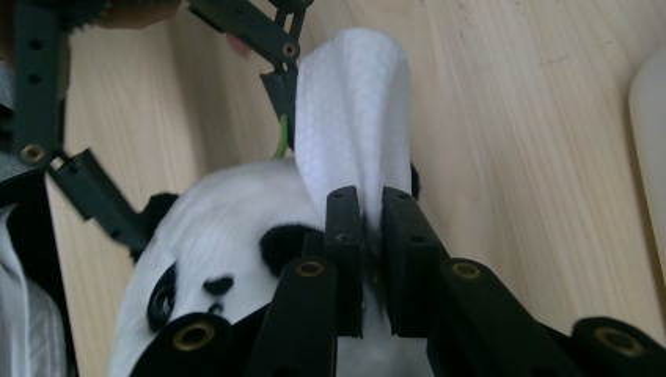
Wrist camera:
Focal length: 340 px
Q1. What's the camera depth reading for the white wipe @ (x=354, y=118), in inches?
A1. 3.8 inches

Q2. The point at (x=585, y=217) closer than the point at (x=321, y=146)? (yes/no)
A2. No

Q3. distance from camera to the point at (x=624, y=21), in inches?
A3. 7.9 inches

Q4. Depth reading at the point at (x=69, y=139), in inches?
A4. 8.6 inches

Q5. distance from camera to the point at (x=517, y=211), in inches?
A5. 7.7 inches

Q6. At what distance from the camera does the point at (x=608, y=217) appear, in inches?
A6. 7.5 inches

